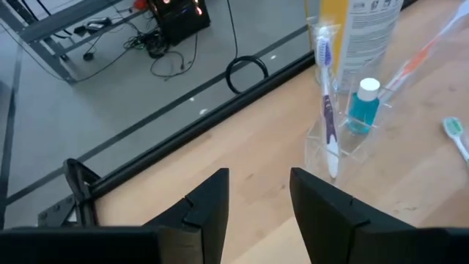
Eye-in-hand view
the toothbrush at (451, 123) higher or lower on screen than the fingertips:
Higher
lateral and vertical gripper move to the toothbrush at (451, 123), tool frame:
Right by 11.4 inches, then down by 1.7 inches
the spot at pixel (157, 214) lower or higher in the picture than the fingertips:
Lower
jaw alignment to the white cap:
Right by 6.1 inches, then up by 0.5 inches
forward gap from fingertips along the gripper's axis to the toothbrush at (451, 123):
8.6 inches
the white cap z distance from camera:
11.6 inches
